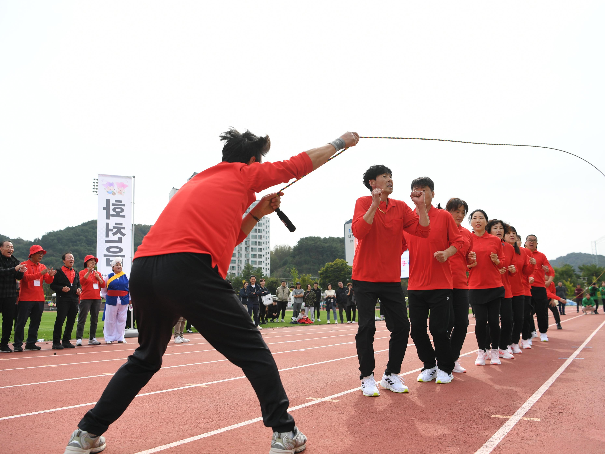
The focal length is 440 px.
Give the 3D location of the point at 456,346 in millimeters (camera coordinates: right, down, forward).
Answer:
(1876, 1452, 5337)

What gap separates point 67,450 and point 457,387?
142 inches

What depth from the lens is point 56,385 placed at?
5.16 m

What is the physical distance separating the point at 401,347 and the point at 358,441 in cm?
162

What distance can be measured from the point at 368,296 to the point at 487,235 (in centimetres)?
308

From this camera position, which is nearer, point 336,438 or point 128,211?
point 336,438

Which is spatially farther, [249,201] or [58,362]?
[58,362]

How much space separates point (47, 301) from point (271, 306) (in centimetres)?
4989

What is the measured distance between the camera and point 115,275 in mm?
11012

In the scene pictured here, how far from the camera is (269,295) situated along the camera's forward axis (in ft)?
59.0

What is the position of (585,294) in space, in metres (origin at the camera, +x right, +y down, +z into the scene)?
(16.33, 3.90, 25.00)

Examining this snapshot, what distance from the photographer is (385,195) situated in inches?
174

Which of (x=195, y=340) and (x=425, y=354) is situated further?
(x=195, y=340)

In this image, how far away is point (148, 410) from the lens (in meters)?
3.84

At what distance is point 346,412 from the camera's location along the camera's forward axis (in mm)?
3641

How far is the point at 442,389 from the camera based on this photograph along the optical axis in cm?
449

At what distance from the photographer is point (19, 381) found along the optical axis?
17.9ft

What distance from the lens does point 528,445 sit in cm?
277

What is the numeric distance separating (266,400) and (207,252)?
893 millimetres

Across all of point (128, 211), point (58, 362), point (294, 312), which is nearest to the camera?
point (58, 362)

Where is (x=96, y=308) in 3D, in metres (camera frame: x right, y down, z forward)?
(-5.05, 2.02, 11.05)

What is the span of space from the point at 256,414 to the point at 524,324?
6.54 m

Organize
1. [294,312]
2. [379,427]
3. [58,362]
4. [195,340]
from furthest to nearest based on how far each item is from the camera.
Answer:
1. [294,312]
2. [195,340]
3. [58,362]
4. [379,427]
